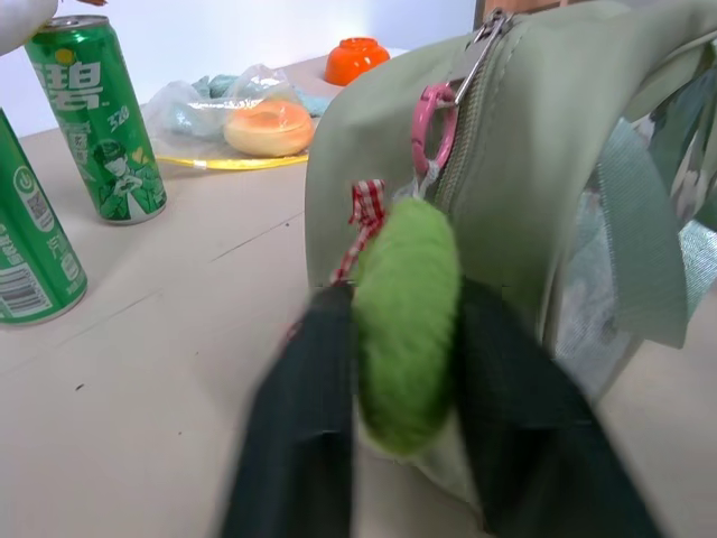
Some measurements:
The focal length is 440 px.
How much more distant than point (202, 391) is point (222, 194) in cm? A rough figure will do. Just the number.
16

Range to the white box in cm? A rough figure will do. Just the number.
No white box in this image.

